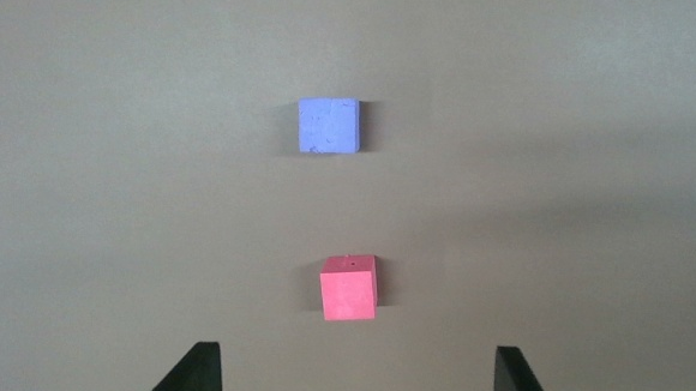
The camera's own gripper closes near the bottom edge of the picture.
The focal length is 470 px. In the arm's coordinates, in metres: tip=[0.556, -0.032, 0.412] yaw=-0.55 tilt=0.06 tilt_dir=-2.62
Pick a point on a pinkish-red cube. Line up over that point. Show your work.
Pinkish-red cube: pixel (348, 276)
Where the gripper would land: (389, 200)
Gap right in the image ≈ -0.047 m
Gap up in the image ≈ -0.080 m
Image right, in the arm's axes = (cos(yaw), sin(yaw)) = (cos(-0.55), sin(-0.55)) = (0.853, -0.523)
Image up, in the arm's axes = (-sin(yaw), cos(yaw)) = (0.523, 0.853)
Move = gap right × image right + gap up × image up = -0.047 × (0.853, -0.523) + (-0.080) × (0.523, 0.853) = (-0.082, -0.044) m
Target = tip + move = (0.556, -0.032) + (-0.082, -0.044) = (0.474, -0.076) m
Length of the move = √((-0.082)² + (-0.044)²) = 0.093 m
Lined up already (within 0.02 m)? 0.093 ≥ 0.02, so no
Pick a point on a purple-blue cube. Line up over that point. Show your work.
Purple-blue cube: pixel (329, 120)
Where the gripper would land: (389, 200)
Gap right in the image ≈ -0.062 m
Gap up in the image ≈ 0.097 m
Image right, in the arm's axes = (cos(yaw), sin(yaw)) = (cos(-0.55), sin(-0.55)) = (0.853, -0.523)
Image up, in the arm's axes = (-sin(yaw), cos(yaw)) = (0.523, 0.853)
Move = gap right × image right + gap up × image up = -0.062 × (0.853, -0.523) + 0.097 × (0.523, 0.853) = (-0.002, 0.115) m
Target = tip + move = (0.556, -0.032) + (-0.002, 0.115) = (0.554, 0.083) m
Length of the move = √((-0.002)² + 0.115²) = 0.115 m
Lined up already (within 0.02 m)? 0.115 ≥ 0.02, so no
